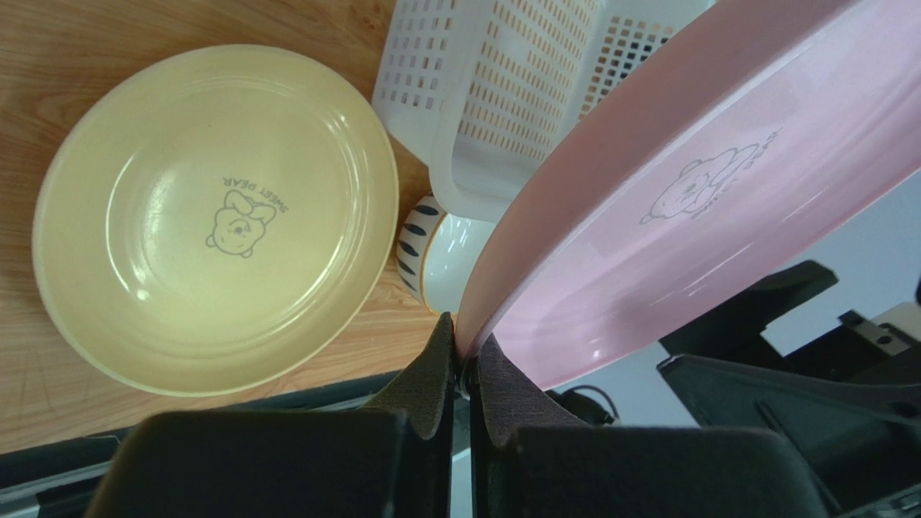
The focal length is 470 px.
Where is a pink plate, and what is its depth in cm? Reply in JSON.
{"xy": [628, 249], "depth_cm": 18.1}
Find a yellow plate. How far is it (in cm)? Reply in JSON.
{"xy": [216, 213], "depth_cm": 26.1}
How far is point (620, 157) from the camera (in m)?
0.08
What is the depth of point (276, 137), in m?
0.27
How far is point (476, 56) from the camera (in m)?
0.23
